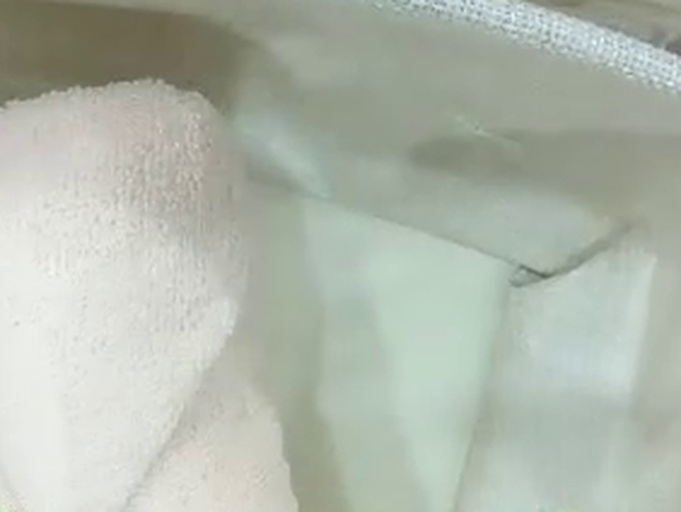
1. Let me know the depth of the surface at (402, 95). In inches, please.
Depth: 7.2 inches.
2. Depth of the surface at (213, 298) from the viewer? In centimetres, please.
Roughly 18.5 centimetres.
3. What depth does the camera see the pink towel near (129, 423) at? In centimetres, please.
Depth: 17.7 centimetres.
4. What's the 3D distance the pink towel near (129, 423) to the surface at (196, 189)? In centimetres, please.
Around 5.1 centimetres, point to point.
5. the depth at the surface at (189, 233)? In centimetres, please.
18.0 centimetres.
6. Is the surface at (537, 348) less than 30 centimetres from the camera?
Yes.
